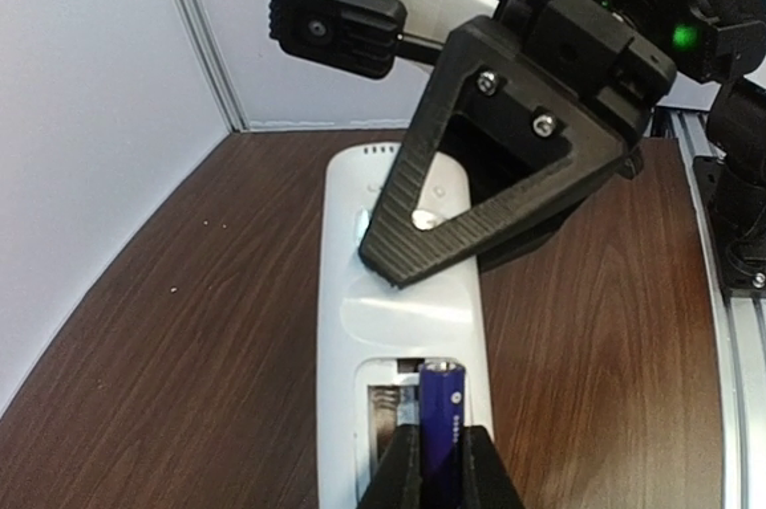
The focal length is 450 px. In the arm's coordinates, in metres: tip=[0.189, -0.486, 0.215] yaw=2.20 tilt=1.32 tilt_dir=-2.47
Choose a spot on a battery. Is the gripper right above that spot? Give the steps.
Battery: at (441, 378)
Where the gripper would land: (440, 444)
Gap right in the picture ≈ 0.003 m
Gap up in the picture ≈ 0.009 m
Picture right, in the arm's axes = (cos(yaw), sin(yaw)) = (cos(2.20), sin(2.20)) = (-0.589, 0.808)
Picture up, in the arm's axes = (-sin(yaw), cos(yaw)) = (-0.808, -0.589)
Move = gap right · picture right + gap up · picture up = 0.003 · (-0.589, 0.808) + 0.009 · (-0.808, -0.589) = (-0.009, -0.003) m
Goal = tip + move = (0.189, -0.486) + (-0.009, -0.003) = (0.180, -0.489) m
Distance to move = √((-0.009)² + (-0.003)²) = 0.009 m
Lined up (within 0.02 m)? 0.009 < 0.02, so yes
